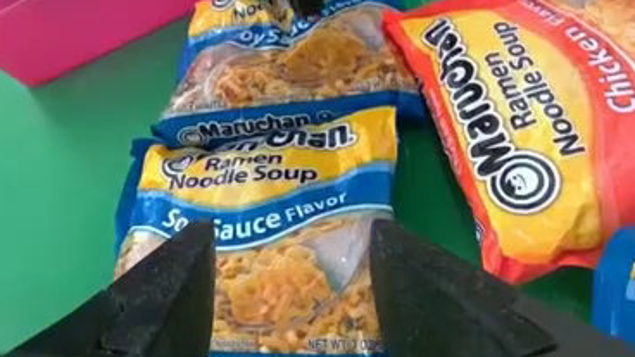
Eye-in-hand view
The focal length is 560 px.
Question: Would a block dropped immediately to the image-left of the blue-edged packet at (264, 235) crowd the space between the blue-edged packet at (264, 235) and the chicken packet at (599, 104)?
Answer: No.

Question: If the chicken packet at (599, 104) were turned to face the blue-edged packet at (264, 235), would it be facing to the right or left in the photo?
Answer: Left.

